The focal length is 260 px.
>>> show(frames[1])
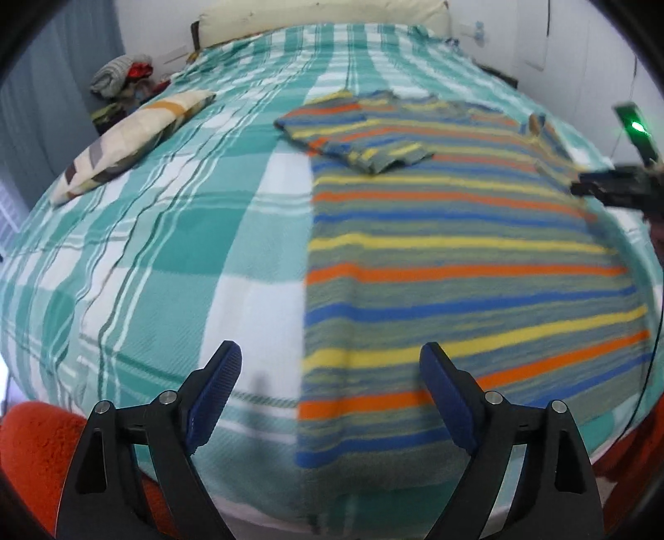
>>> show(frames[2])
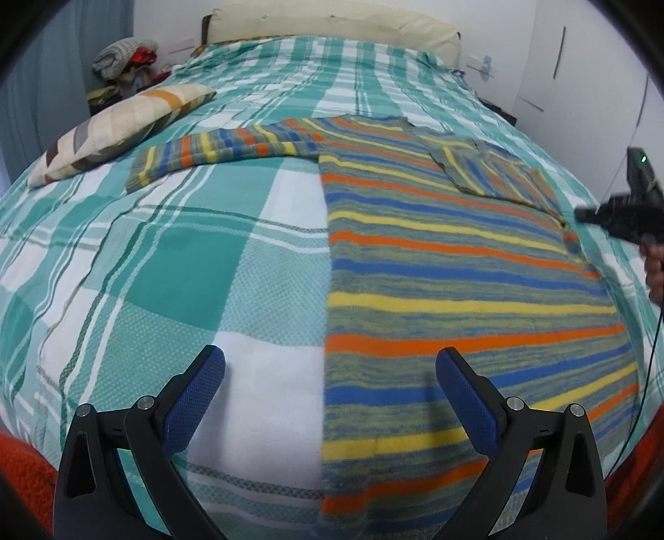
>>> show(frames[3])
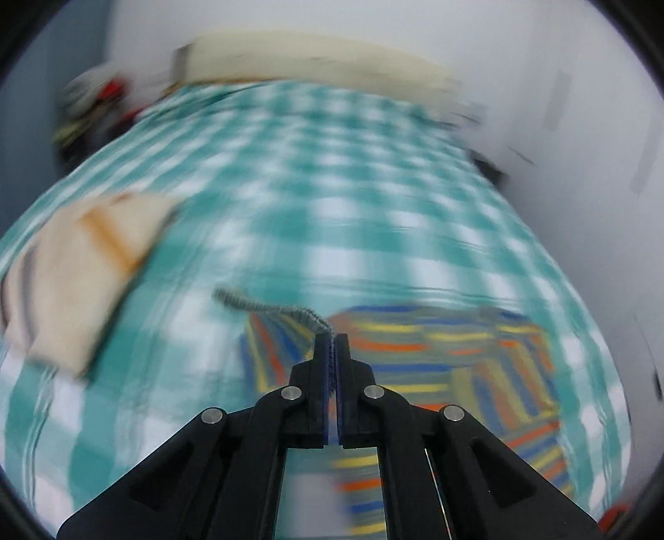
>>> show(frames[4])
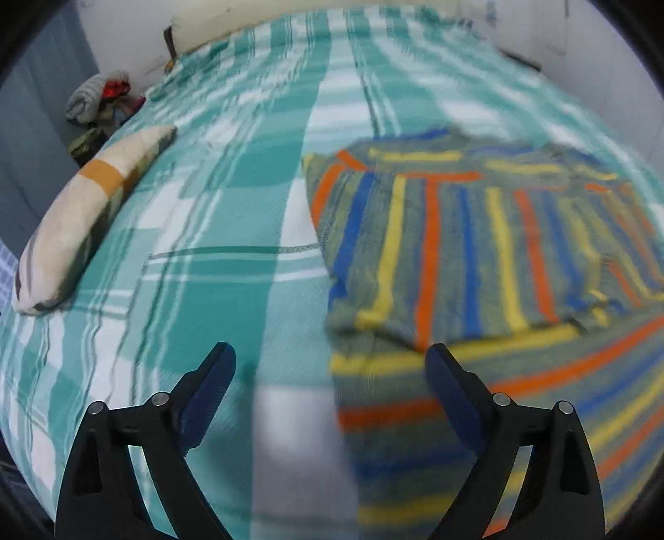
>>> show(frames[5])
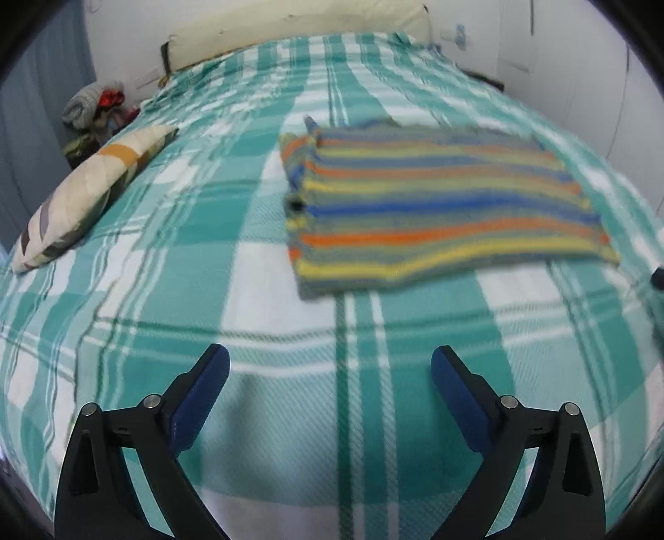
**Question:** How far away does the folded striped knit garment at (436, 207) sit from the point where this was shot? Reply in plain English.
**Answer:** 196mm from the camera.

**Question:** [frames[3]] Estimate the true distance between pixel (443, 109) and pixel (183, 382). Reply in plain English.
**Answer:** My estimate is 1683mm.

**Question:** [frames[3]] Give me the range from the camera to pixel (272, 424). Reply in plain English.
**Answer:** 64mm or so.

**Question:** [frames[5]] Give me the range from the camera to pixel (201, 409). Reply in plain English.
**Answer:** Its depth is about 76mm.

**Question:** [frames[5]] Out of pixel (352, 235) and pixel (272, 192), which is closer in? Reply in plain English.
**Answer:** Should be pixel (352, 235).

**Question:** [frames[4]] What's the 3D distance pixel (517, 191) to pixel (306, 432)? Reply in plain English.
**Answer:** Looks like 225mm.

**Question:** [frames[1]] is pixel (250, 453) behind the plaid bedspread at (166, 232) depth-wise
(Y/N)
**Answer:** N.

